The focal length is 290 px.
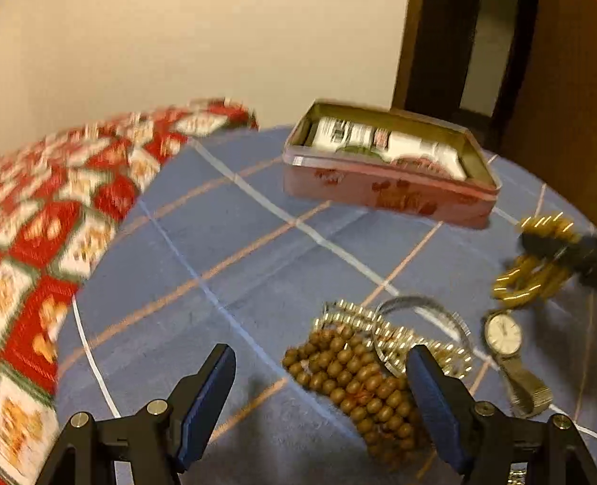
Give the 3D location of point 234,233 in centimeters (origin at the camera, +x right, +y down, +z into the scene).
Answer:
(-5.0, -0.7, 22.7)

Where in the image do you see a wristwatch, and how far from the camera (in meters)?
[506, 339], 0.145 meters

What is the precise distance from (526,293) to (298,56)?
4.482 ft

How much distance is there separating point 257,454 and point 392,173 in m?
0.221

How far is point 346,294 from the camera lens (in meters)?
0.187

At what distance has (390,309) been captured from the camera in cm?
17.8

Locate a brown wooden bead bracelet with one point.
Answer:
(354, 386)

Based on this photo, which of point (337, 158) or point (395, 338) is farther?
point (337, 158)

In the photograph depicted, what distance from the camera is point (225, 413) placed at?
127 mm

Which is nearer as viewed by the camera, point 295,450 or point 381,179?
point 295,450

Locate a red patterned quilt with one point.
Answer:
(8, 277)

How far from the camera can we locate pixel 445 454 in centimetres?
5.9

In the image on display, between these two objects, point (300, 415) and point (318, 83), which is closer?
point (300, 415)

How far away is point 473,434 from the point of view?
0.186 feet

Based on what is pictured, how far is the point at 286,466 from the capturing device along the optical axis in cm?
10.8

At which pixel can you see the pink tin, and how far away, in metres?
[388,187], 0.238 metres

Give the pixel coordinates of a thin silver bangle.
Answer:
(426, 310)

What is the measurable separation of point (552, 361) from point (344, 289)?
0.167m

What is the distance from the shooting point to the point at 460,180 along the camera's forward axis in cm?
21.7

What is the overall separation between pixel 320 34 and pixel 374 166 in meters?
1.234

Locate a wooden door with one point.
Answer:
[577, 87]

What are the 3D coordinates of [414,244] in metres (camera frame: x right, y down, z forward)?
(0.093, 0.001, 0.223)

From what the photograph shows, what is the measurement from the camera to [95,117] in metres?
1.368
